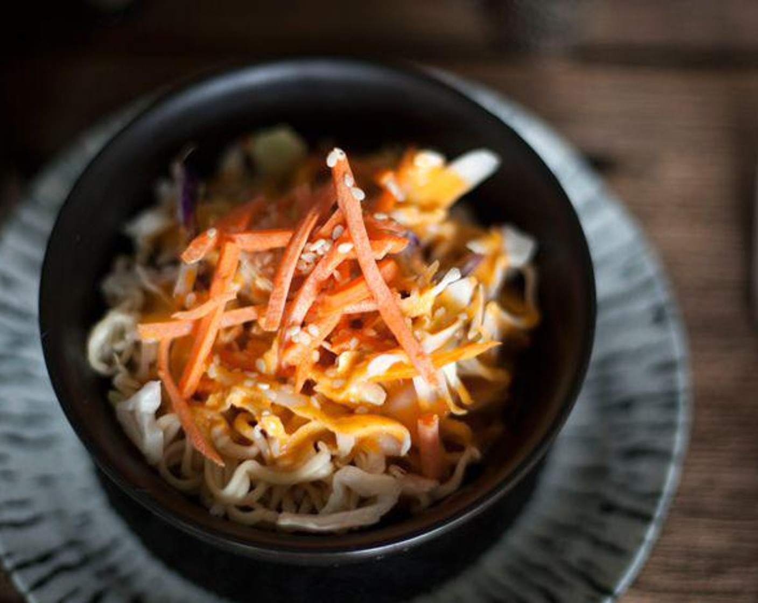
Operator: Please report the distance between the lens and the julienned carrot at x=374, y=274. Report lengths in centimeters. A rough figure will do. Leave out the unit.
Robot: 35
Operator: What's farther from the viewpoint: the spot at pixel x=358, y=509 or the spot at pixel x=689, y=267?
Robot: spot at pixel x=689, y=267
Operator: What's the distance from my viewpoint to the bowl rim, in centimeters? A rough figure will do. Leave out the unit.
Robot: 34
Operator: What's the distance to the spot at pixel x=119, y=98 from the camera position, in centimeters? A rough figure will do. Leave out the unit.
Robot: 48
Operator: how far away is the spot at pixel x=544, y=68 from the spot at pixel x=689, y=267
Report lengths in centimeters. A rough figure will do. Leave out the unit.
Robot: 9
